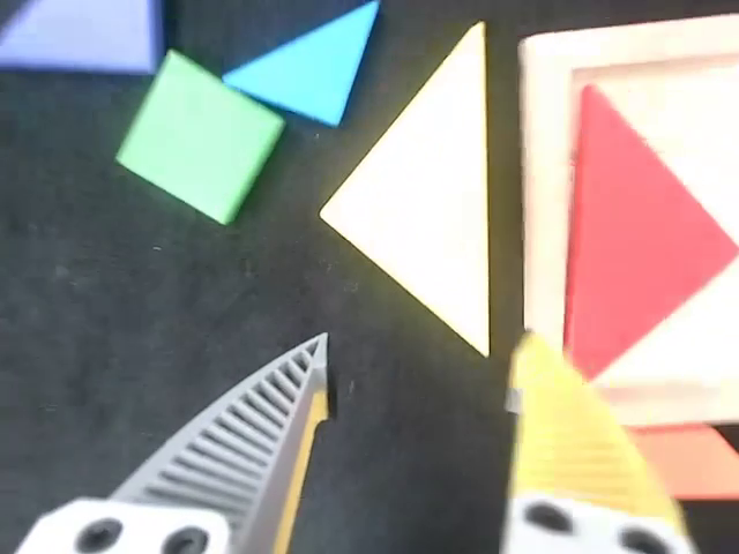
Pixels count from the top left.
Query: Can you tell how far the yellow triangle located at 427,241 is from the camera, in cm?
Result: Around 15.8 cm
Query: Can you tell how far point 372,24 is from the camera, in cm?
Result: Around 14.0 cm
Query: Can you tell how far point 107,142 is from the camera, in cm?
Result: Around 15.5 cm
Query: Can you tell how far point 312,278 is from the camera, in cm?
Result: Around 16.4 cm
Query: Can you tell how far point 21,339 is from the camera, in cm?
Result: Around 17.1 cm
Query: Can you tell how far point 684,215 is from the camera, in cm?
Result: Around 15.2 cm
Query: Point 666,323 is less than 9.7 cm from camera, true?
Result: Nope
